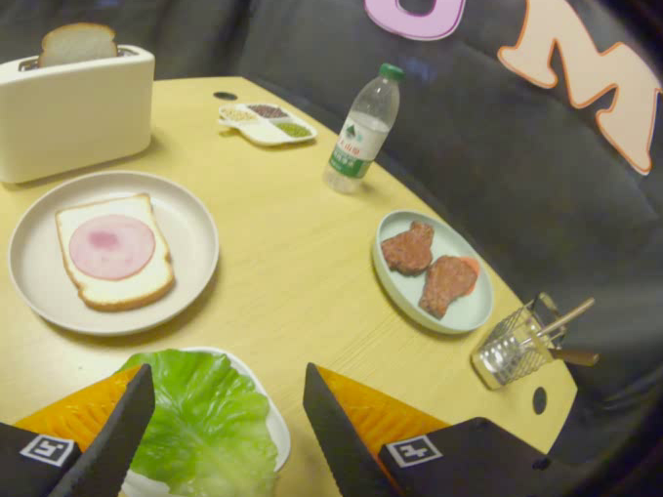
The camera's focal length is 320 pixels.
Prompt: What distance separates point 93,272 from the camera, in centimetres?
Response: 22.0 centimetres

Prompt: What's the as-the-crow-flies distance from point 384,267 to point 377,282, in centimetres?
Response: 3.1 centimetres

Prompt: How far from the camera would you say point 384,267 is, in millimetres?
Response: 368 millimetres

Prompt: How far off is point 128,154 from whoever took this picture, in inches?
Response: 13.5 inches

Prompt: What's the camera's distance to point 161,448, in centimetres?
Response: 15.0 centimetres

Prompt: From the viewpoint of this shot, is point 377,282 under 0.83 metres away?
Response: Yes

